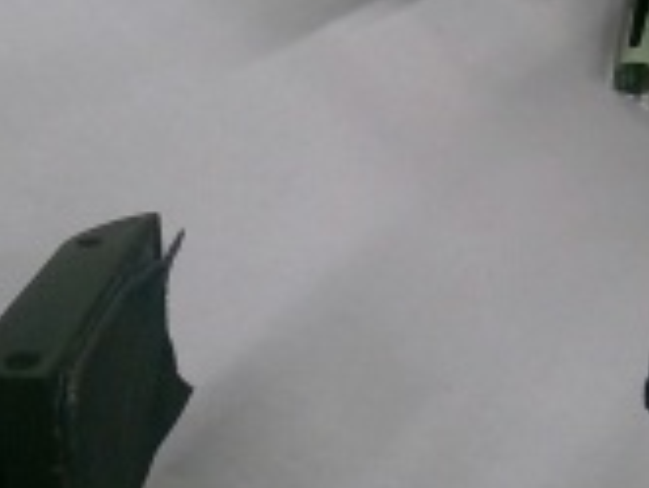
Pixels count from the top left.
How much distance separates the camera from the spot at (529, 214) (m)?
Relative to the camera, the spot at (529, 214) sits at a depth of 0.175 m.

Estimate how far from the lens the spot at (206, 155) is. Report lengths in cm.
The spot at (206, 155) lies at roughly 16.0 cm from the camera.

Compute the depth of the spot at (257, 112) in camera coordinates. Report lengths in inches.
In this image, the depth of the spot at (257, 112) is roughly 6.7 in.

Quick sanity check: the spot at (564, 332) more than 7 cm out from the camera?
yes

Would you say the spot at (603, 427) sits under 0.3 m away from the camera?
yes

